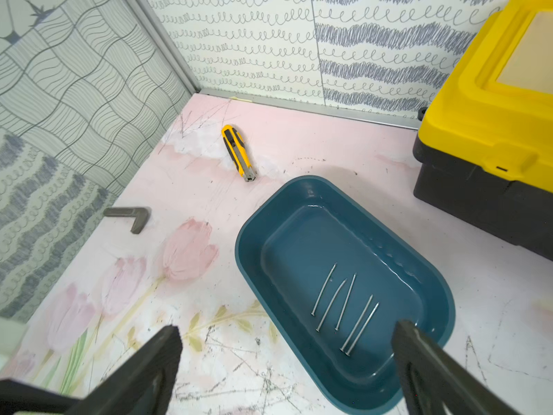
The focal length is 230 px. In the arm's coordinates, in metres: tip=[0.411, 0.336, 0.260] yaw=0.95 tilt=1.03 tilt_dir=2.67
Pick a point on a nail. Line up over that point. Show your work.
Nail: pixel (344, 280)
Where the gripper would land: (330, 348)
Gap right in the image ≈ 0.026 m
Gap up in the image ≈ 0.075 m
Image right, in the arm's axes = (cos(yaw), sin(yaw)) = (cos(0.95), sin(0.95)) = (0.582, 0.813)
Image up, in the arm's axes = (-sin(yaw), cos(yaw)) = (-0.813, 0.582)
Move = gap right × image right + gap up × image up = 0.026 × (0.582, 0.813) + 0.075 × (-0.813, 0.582) = (-0.046, 0.065) m
Target = tip + move = (0.411, 0.336) + (-0.046, 0.065) = (0.365, 0.401) m
Distance to move = √((-0.046)² + 0.065²) = 0.080 m
Lined up already (within 0.02 m)? 0.080 ≥ 0.02, so no
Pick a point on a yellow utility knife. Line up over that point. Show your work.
Yellow utility knife: pixel (233, 140)
Where the gripper would land: (330, 348)
Gap right in the image ≈ -0.163 m
Gap up in the image ≈ 0.341 m
Image right, in the arm's axes = (cos(yaw), sin(yaw)) = (cos(0.95), sin(0.95)) = (0.582, 0.813)
Image up, in the arm's axes = (-sin(yaw), cos(yaw)) = (-0.813, 0.582)
Move = gap right × image right + gap up × image up = -0.163 × (0.582, 0.813) + 0.341 × (-0.813, 0.582) = (-0.372, 0.066) m
Target = tip + move = (0.411, 0.336) + (-0.372, 0.066) = (0.039, 0.402) m
Distance to move = √((-0.372)² + 0.066²) = 0.378 m
Lined up already (within 0.02 m)? 0.378 ≥ 0.02, so no
